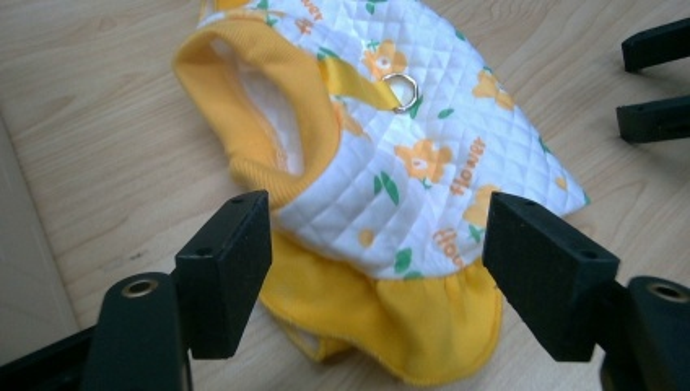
[request] Work out how far the spot at pixel (334, 109) is from the camera's viewpoint. Give it in millimetres. Just the number.
[reply] 154
[request] Judging from the image, how far is the yellow hem at (383, 313) from the spot at pixel (101, 224) (millimetres)? Just the number.
[reply] 134
[request] delta depth the spot at pixel (477, 80) vs the yellow hem at (383, 313) (millimetres)? Just the number.
[reply] 49
[request] Please tell me whether the spot at pixel (310, 20) or the spot at pixel (83, 196) is farther from the camera.
[reply] spot at pixel (310, 20)
[request] Please identify which of the spot at pixel (495, 181) and the spot at pixel (378, 341) is nearest the camera.
[reply] spot at pixel (378, 341)
[request] Range to the spot at pixel (101, 224) (millimetres)? Just the number.
[reply] 162
